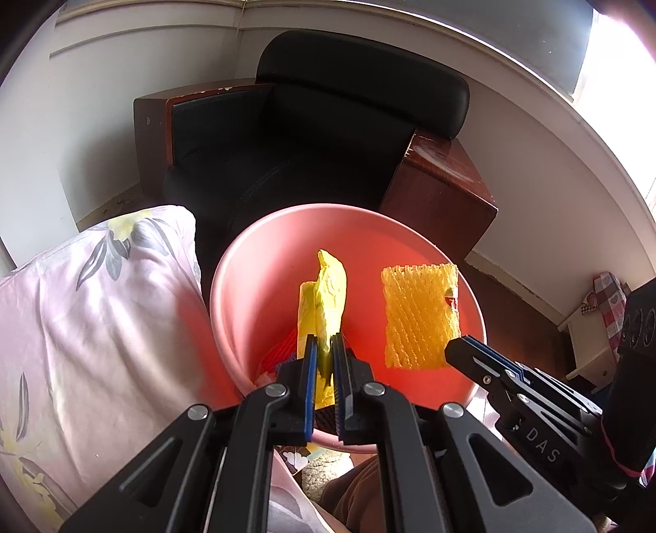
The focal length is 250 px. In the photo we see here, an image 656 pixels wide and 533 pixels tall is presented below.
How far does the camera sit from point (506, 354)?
2.799ft

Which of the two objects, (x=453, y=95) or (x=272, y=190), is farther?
(x=453, y=95)

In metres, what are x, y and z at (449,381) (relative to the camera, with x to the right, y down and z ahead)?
(0.101, 0.085, 0.178)

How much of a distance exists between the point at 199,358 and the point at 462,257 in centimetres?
42.3

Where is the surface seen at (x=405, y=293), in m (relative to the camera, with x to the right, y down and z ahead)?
(0.057, 0.011, 0.175)

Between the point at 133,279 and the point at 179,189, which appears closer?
the point at 133,279

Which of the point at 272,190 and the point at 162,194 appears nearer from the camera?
the point at 272,190

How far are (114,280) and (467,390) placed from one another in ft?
1.00

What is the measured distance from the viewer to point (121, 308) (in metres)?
0.15

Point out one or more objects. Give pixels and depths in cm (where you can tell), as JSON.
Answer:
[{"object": "crumpled yellow wrapper", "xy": [325, 287], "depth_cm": 13.8}, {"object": "foam net", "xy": [420, 315]}, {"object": "black armchair", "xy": [311, 135], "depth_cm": 76.3}, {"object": "pink bin", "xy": [230, 262], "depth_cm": 17.3}, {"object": "floral pink pillow", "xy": [94, 311]}]

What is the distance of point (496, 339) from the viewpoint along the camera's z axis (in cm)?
89.6

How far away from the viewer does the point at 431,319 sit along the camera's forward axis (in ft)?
0.53

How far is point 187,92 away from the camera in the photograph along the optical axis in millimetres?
452

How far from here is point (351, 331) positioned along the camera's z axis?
1.183ft

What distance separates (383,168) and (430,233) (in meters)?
0.44

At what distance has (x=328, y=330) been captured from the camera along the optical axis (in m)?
0.12

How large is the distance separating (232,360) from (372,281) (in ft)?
0.68

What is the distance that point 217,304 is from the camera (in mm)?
146
